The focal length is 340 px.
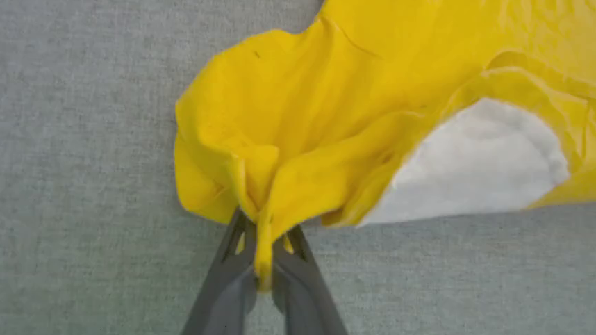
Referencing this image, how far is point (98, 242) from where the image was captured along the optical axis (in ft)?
0.35

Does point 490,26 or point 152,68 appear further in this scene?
point 490,26

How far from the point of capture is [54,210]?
0.339ft

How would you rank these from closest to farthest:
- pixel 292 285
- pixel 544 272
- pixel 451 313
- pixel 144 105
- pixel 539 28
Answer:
pixel 292 285, pixel 144 105, pixel 451 313, pixel 544 272, pixel 539 28

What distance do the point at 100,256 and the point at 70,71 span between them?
0.07m

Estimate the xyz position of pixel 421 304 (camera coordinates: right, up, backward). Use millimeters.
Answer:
(49, -55, -139)

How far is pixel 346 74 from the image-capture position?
0.14 metres

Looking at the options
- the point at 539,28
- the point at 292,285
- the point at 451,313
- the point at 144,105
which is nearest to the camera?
the point at 292,285

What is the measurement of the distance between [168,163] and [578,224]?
19.4 cm

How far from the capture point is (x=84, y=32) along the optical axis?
0.12 meters

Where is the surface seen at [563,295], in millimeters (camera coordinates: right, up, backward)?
(121, -59, -164)

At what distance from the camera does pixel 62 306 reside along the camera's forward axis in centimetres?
9.7

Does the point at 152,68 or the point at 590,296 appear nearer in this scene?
the point at 152,68

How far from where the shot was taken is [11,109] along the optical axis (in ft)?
0.35

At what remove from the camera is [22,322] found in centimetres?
9.2

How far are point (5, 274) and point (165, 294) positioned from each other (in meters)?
0.05

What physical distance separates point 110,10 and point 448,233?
6.55 inches

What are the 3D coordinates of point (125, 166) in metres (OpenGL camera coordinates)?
(-0.062, 0.001, -0.114)

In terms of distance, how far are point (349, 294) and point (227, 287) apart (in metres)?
0.07

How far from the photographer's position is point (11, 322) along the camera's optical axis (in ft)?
0.30

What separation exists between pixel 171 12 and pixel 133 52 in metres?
0.03

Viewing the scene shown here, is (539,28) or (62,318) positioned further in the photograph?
(539,28)

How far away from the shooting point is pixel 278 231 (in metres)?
0.09
